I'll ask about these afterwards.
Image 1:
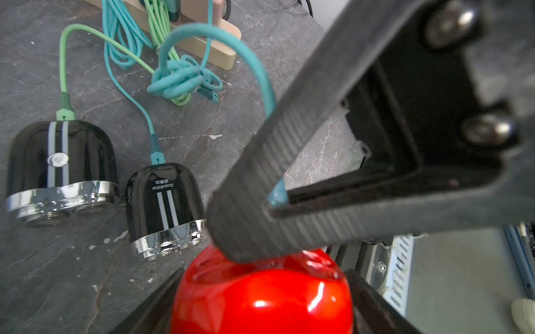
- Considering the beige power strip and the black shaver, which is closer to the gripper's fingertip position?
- The black shaver
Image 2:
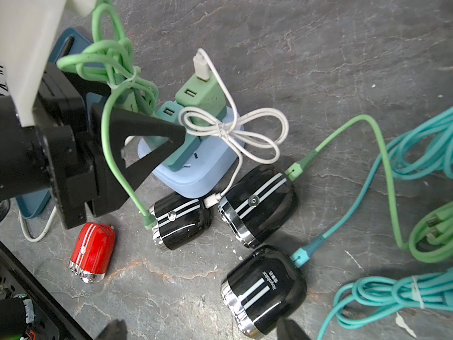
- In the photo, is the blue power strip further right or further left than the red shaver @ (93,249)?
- Right
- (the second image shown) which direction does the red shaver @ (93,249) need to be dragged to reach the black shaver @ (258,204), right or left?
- Right
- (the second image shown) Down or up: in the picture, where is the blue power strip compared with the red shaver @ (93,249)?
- Up
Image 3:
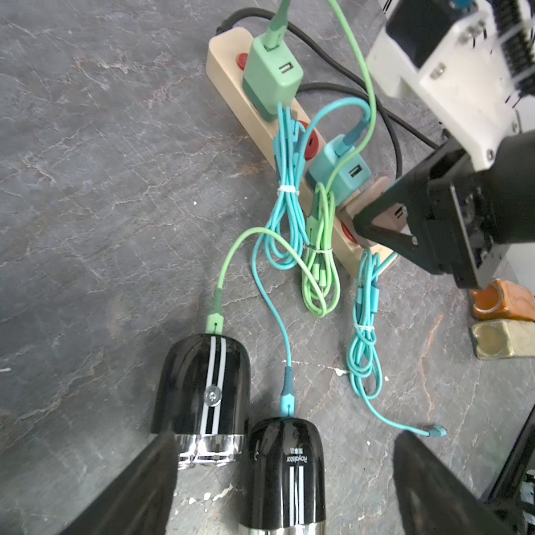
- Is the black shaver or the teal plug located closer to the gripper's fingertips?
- The black shaver
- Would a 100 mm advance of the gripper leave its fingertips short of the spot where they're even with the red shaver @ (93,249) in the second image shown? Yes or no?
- Yes
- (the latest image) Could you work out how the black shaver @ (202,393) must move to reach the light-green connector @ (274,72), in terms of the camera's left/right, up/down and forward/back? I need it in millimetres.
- Right: 39 mm, up: 202 mm, forward: 45 mm
